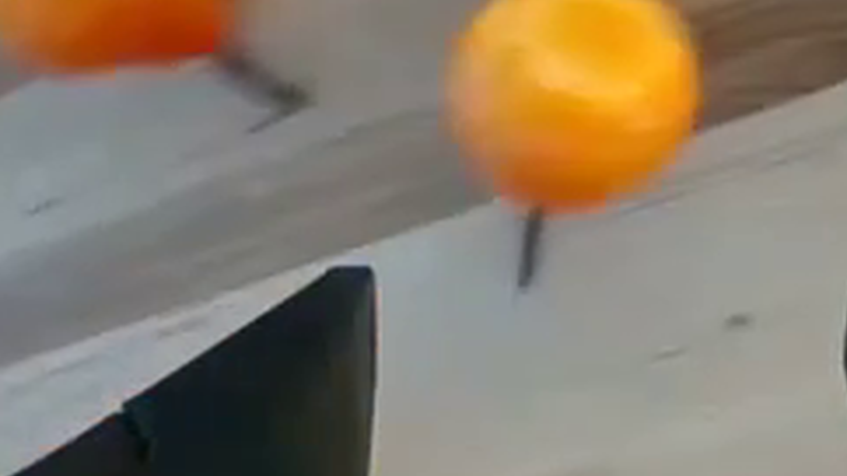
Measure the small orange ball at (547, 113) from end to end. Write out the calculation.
Physical span ≈ 3.1 cm
Opposite edges: (484, 176), (660, 1)
Span in the image = √((660 − 484)² + (176 − 1)²) = 248 px
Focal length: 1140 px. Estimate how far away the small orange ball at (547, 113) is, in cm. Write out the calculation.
Distance = focal length × physical span ÷ span in the image = 1140 × 3.1 ÷ 248 = 14.2 cm
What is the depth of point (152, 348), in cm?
19.7
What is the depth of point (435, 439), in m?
0.191
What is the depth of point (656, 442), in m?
0.183
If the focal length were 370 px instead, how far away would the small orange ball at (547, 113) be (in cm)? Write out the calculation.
Distance = focal length × physical span ÷ span in the image = 370 × 3.1 ÷ 248 = 4.6 cm
